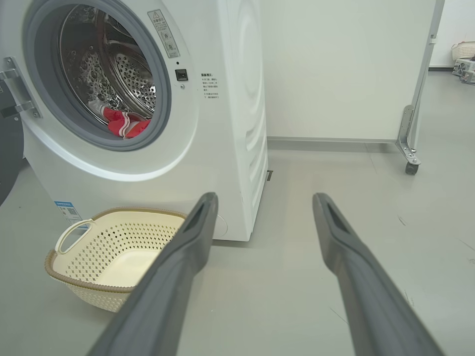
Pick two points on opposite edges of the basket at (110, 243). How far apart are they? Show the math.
Actual span ≈ 23.7 cm
Endpoints: (74, 292), (137, 208)
Apparent span = √((137 - 74)² + (292 - 208)²) = 105 px
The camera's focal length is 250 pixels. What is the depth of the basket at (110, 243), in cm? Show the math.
Depth = focal length × actual span / apparent span = 250 × 23.7 / 105 = 56.4 cm
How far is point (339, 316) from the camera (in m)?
0.545
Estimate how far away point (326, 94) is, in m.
1.010
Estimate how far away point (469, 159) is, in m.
1.087
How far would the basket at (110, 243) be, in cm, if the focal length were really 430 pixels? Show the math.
Depth = focal length × actual span / apparent span = 430 × 23.7 / 105 = 97.1 cm
